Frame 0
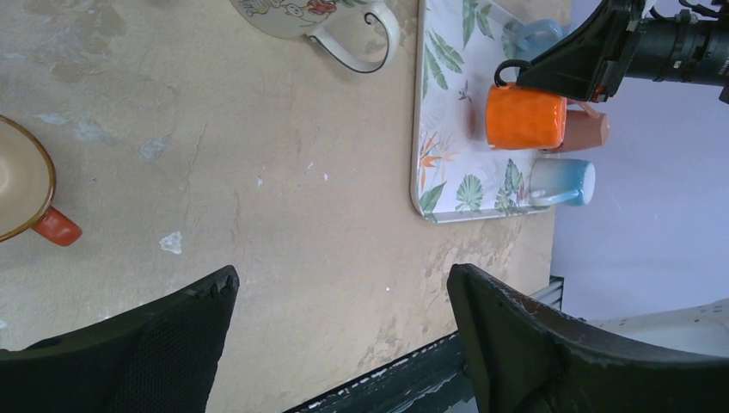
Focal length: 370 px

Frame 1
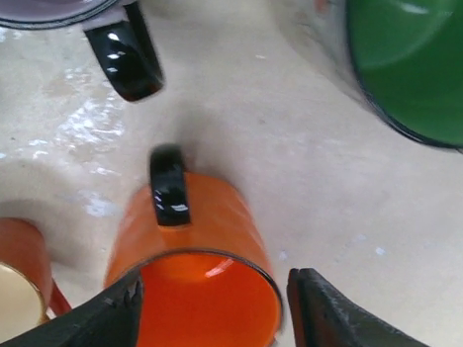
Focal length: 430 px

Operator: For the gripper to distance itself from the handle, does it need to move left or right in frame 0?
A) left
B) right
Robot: B
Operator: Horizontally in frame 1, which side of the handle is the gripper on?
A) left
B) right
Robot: B
